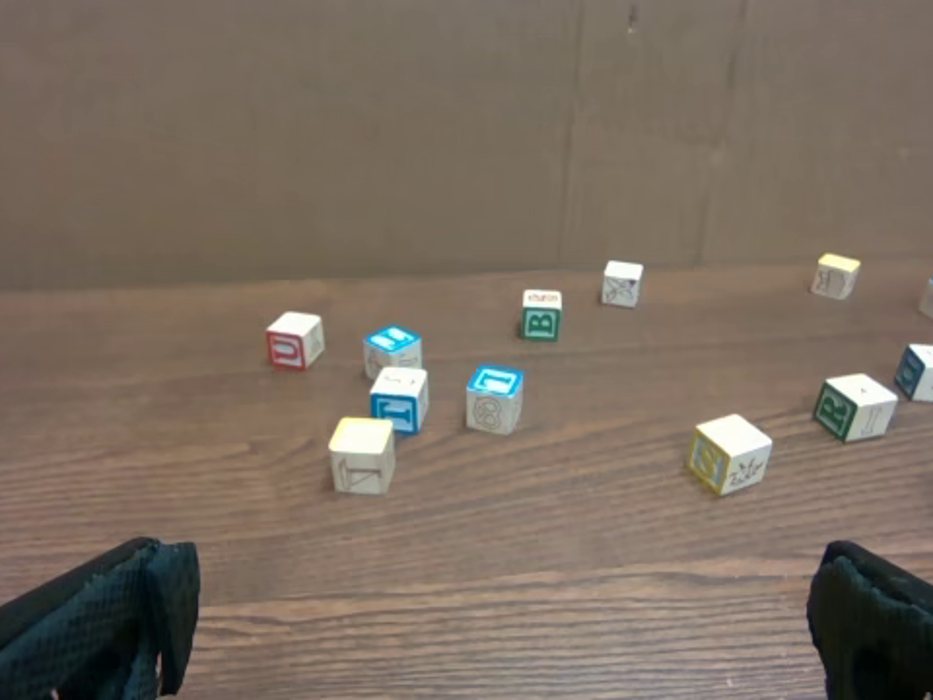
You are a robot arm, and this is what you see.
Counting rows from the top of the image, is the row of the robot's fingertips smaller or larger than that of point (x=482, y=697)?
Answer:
The row number is smaller for the robot's fingertips.
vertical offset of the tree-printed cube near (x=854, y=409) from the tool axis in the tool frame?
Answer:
It's 129 millimeters down.
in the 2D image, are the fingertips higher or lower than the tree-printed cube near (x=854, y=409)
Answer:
The fingertips are lower in the 2D image.
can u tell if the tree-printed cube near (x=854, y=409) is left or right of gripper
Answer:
Looks like right.
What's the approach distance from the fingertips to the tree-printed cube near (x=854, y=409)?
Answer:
260 millimeters or so.
